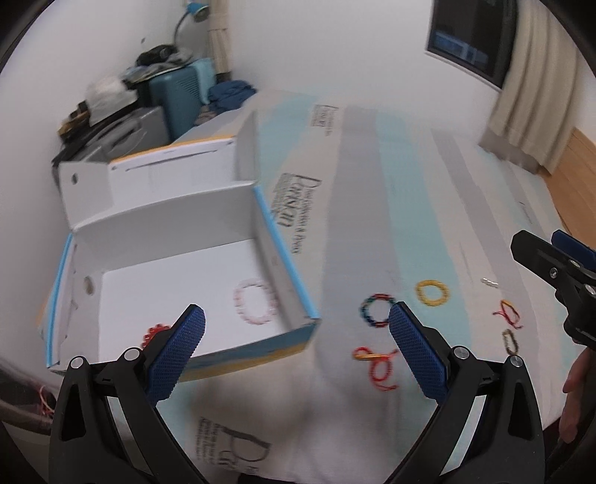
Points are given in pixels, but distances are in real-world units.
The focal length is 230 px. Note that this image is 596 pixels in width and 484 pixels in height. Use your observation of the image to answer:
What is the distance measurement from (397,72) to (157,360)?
1.255 metres

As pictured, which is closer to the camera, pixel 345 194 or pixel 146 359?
pixel 146 359

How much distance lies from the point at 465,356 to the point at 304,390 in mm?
253

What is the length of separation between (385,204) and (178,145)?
0.526m

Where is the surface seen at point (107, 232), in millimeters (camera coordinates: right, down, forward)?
(-306, -19, 277)

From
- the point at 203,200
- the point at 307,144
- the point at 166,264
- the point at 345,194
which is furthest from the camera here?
the point at 307,144

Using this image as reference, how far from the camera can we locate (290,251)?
0.406 metres

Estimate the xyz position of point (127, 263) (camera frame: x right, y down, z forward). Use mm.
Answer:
(-310, 36, 338)

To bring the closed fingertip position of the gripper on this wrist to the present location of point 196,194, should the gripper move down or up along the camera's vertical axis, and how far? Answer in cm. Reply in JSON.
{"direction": "up", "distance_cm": 10.8}

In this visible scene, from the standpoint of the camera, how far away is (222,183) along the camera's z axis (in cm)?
52.7

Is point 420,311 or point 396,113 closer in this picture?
point 420,311

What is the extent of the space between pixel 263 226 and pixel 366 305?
20.2 centimetres

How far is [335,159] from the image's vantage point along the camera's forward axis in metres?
0.654

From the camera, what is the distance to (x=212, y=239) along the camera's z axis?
38.2 cm

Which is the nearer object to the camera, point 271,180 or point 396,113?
point 271,180

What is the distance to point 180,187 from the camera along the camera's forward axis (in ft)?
1.613

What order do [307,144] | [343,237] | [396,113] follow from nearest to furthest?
[343,237] < [307,144] < [396,113]

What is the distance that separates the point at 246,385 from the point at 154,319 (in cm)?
17.2

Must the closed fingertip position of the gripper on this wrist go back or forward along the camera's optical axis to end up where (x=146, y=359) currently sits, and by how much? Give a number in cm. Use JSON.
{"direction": "back", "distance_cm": 6.7}

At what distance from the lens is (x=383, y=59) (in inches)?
30.03

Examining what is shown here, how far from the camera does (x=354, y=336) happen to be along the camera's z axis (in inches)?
12.21

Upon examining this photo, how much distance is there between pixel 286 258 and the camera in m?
0.254

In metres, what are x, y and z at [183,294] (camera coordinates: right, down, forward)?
(-0.179, 0.079, 0.328)

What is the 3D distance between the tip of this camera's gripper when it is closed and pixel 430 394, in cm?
8.8

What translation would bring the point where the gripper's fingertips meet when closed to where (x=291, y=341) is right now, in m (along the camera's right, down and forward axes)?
(-0.005, 0.069, 0.097)

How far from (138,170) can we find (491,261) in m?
0.910

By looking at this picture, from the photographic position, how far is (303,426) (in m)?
0.223
